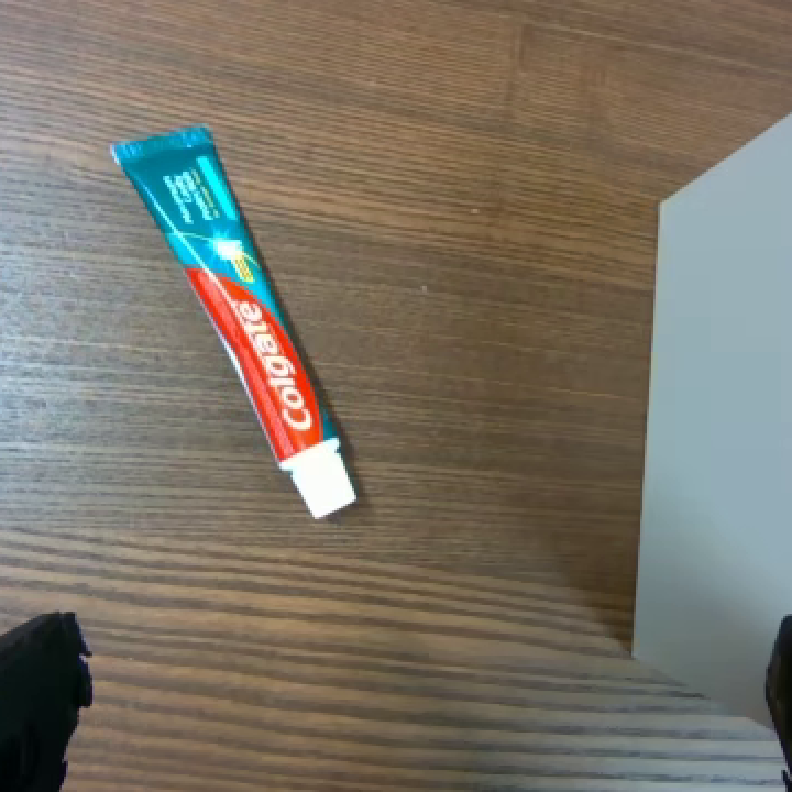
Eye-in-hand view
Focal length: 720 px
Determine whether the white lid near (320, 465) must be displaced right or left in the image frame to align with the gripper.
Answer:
Right.
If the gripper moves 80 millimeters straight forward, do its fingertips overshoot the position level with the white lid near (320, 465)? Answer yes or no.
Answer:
No.
